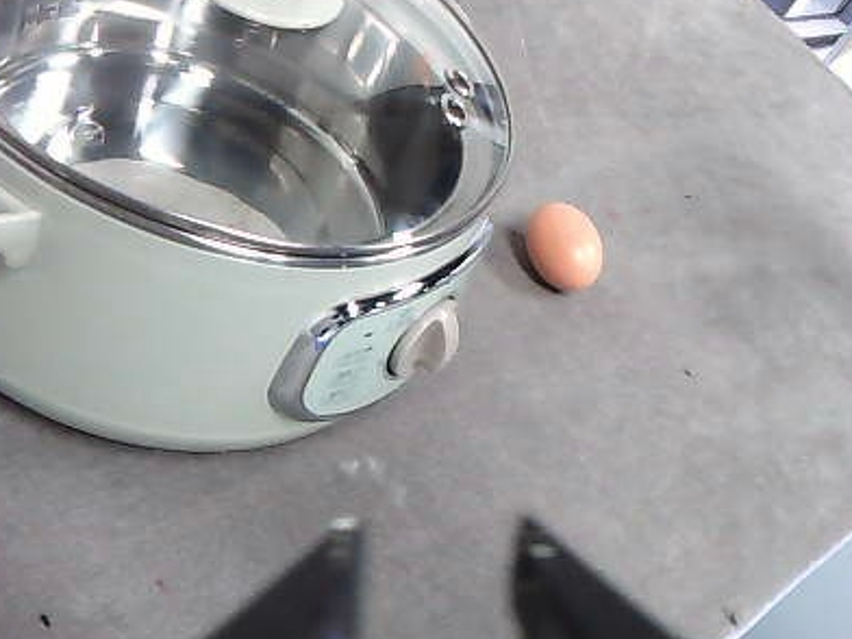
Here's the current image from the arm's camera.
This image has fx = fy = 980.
Planning a pinch grasp: is the knob at [427, 346] narrower than the 7cm finger gap? Answer yes or no. Answer: Yes.
what depth is the pot at
Tell me briefly. Answer: The depth is 50.4cm.
Test: the egg width greater than 9cm? Answer yes or no. Answer: No.
Distance, the pot at [179, 179] to the lid at [246, 114]? Tell me briefly. Answer: About 4.8cm.
